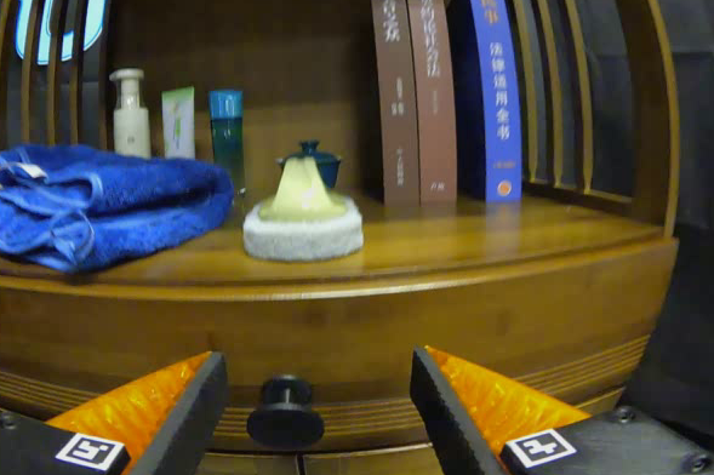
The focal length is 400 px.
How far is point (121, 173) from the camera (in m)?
0.229
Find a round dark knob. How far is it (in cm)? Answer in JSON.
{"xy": [285, 412], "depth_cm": 15.1}
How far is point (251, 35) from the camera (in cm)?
49.9
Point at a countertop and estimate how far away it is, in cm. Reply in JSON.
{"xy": [481, 233], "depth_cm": 25.5}
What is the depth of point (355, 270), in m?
0.199
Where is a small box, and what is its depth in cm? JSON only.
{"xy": [178, 120], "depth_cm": 42.4}
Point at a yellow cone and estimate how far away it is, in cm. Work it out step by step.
Position in the image: (302, 221)
Endpoints: (252, 209), (357, 209)
Span in the image = 357 - 252 = 105 px
True span ≈ 6.4 cm
Depth = focal length × true span / span in the image = 400 × 6.4 / 105 = 24.4 cm
